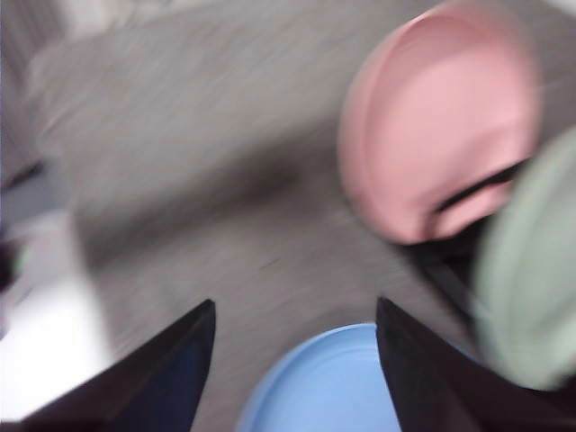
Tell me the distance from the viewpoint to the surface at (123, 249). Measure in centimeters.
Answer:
roughly 37.8 centimeters
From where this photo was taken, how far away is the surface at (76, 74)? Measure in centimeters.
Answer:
roughly 52.1 centimeters
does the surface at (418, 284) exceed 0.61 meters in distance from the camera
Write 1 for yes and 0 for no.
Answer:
0
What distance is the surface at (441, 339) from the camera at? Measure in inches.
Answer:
roughly 3.7 inches
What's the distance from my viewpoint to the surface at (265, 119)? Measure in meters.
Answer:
roughly 0.475 meters
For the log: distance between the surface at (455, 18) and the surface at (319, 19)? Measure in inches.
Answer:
roughly 12.0 inches
